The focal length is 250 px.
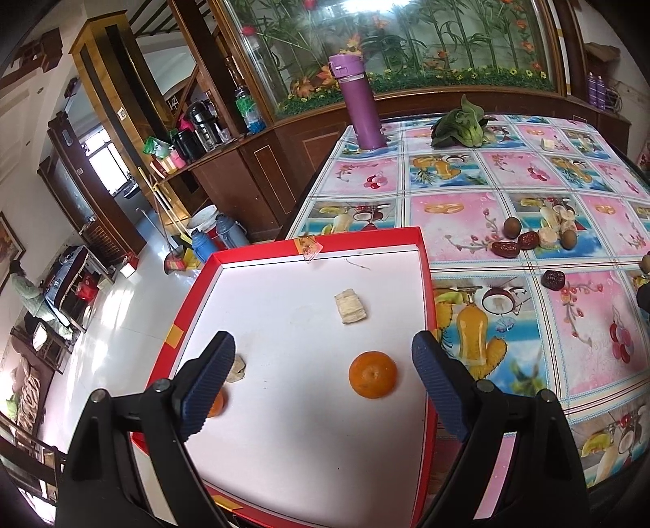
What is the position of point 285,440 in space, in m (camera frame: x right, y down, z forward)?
(-0.027, 0.127, 0.151)

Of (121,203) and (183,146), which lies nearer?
(183,146)

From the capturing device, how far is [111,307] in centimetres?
206.5

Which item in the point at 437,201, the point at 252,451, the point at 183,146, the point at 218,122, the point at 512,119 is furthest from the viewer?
the point at 218,122

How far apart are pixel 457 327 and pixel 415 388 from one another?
0.221 ft

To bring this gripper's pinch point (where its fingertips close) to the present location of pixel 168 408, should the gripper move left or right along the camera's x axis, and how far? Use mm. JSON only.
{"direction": "left", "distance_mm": 48}

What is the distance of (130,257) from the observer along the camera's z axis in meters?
2.504

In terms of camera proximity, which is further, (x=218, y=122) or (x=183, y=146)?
(x=218, y=122)

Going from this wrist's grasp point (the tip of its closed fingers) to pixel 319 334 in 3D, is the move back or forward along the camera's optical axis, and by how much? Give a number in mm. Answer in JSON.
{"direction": "forward", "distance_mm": 80}

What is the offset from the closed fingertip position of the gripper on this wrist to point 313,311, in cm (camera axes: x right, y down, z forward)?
(-0.9, 0.6, 10.0)

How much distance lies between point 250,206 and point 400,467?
1.624 m

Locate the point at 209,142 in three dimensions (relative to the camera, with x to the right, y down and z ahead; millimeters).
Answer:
(-772, -854, 1423)

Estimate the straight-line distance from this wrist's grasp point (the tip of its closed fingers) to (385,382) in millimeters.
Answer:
57

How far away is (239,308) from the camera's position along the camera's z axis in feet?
0.864

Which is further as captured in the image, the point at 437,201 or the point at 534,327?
the point at 437,201

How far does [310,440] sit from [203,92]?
2010 mm

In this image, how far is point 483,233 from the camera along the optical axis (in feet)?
0.791

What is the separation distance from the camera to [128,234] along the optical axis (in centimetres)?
261.9

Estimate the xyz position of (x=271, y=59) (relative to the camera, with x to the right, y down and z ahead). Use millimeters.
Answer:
(-284, -1168, 1022)

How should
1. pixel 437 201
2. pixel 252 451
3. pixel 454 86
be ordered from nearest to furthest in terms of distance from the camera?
pixel 252 451
pixel 437 201
pixel 454 86

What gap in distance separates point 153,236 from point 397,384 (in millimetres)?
3750

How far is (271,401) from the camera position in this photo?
0.177 meters

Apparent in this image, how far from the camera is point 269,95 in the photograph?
117.8 cm

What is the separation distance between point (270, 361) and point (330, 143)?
133.5 cm

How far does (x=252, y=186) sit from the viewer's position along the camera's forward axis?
1.430 metres

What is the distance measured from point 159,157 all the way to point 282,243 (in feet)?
5.765

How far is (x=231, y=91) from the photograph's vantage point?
1.189 m
